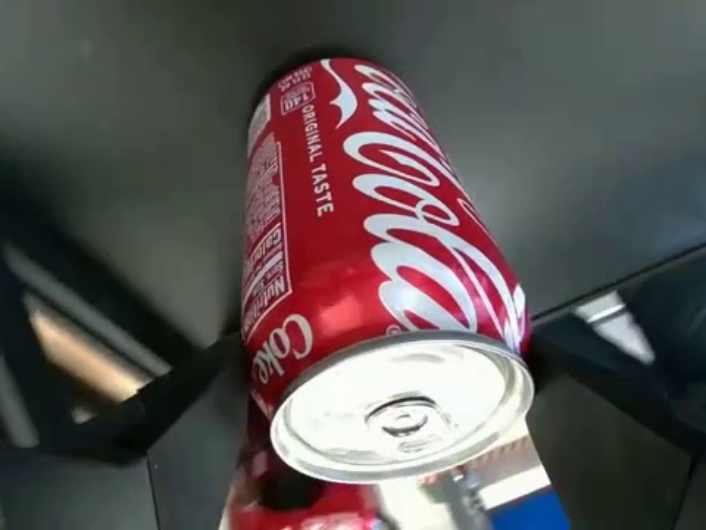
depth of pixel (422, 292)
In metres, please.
0.086
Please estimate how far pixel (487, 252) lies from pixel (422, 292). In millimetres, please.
20
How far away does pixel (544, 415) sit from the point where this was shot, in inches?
3.5
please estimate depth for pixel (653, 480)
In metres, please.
0.063
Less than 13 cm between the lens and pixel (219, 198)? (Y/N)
N.
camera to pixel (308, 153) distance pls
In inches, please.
4.6
